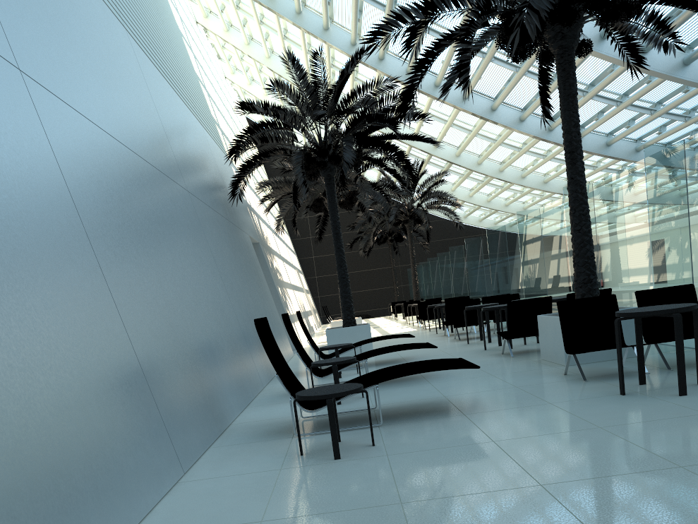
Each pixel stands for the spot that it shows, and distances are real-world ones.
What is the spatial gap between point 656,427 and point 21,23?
586cm

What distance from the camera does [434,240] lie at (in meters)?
39.1

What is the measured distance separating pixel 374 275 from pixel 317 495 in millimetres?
35239

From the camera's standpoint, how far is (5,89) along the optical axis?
4.49m

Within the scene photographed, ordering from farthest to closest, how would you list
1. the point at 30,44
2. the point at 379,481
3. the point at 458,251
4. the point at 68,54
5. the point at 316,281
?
the point at 316,281 → the point at 458,251 → the point at 68,54 → the point at 30,44 → the point at 379,481

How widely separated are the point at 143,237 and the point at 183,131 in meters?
6.04

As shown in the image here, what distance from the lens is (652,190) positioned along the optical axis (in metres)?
8.06

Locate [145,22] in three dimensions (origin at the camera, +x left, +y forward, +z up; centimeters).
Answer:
(377, 1237, 433)

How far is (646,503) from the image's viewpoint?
2938 millimetres

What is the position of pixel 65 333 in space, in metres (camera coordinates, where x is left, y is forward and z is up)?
(1.74, 3.75, -0.44)

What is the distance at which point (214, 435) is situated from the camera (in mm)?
5972

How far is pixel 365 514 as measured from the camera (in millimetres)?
3280

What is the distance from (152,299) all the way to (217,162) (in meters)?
10.1

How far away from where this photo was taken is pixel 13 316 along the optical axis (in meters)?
3.25

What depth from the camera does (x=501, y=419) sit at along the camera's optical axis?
5251 mm

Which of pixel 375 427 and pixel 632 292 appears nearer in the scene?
pixel 375 427

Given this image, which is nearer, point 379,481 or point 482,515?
point 482,515

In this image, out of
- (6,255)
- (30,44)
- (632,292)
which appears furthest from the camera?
(632,292)

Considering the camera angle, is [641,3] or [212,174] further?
[212,174]

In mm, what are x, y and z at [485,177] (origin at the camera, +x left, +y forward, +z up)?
(-6336, 29687, 3808)

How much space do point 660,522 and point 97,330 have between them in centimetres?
362

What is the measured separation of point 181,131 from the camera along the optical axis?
11639mm

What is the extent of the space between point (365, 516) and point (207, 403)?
10.8 ft
